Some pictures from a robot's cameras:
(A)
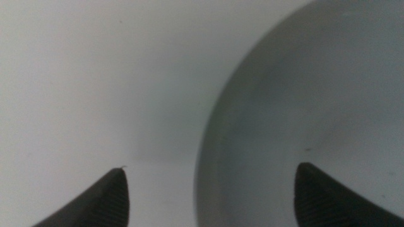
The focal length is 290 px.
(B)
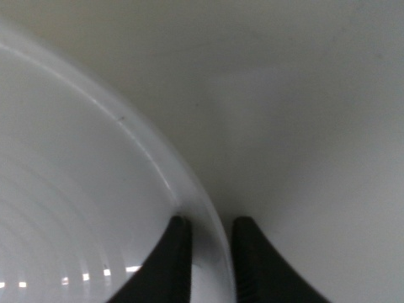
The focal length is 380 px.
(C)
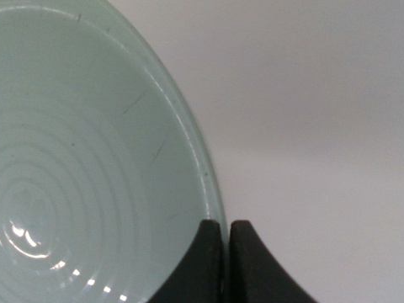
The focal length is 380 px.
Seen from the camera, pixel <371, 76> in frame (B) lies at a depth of four inches.
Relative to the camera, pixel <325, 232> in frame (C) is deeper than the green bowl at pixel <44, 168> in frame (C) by four inches.
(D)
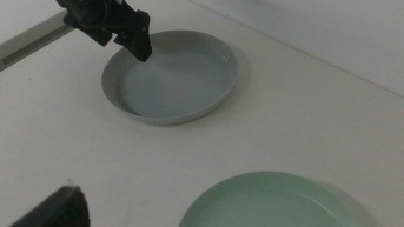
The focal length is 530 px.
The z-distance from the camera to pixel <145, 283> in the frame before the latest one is five inches.
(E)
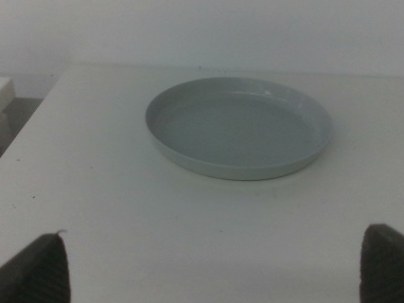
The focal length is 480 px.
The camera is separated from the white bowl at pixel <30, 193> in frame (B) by four inches.
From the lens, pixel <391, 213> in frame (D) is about twenty-one inches away.
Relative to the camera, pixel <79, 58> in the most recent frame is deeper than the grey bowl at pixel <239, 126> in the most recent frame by five inches.
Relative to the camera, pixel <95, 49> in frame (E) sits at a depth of twenty-four inches.
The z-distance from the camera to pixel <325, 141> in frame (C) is nine inches.
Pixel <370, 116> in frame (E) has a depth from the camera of twenty inches.
